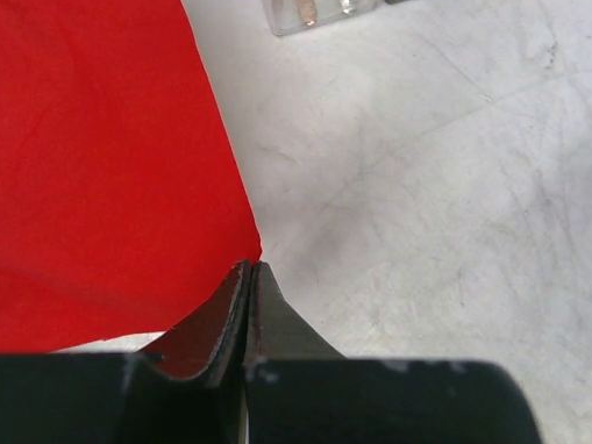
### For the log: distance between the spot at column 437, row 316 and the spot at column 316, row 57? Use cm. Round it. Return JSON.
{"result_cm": 19}

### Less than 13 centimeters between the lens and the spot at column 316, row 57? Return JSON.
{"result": false}

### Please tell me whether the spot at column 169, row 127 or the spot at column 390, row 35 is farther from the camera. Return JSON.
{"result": "spot at column 390, row 35"}

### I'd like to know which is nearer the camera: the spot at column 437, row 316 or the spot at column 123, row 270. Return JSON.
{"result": "spot at column 123, row 270"}

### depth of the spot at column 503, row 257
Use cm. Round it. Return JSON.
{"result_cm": 32}

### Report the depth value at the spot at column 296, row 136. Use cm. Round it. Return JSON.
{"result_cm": 31}

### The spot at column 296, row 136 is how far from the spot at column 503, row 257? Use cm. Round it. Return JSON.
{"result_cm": 16}

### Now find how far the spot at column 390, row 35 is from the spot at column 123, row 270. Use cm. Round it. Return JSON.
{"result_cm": 23}

